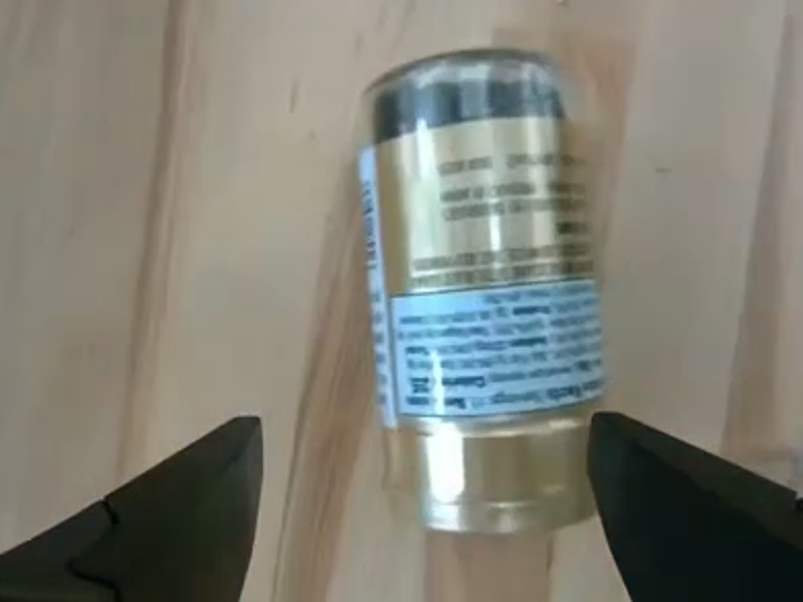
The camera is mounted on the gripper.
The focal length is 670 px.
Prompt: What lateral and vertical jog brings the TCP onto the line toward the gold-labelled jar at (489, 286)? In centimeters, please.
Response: Right by 1.7 cm, up by 1.3 cm

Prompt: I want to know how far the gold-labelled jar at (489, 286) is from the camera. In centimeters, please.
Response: 14.8 cm

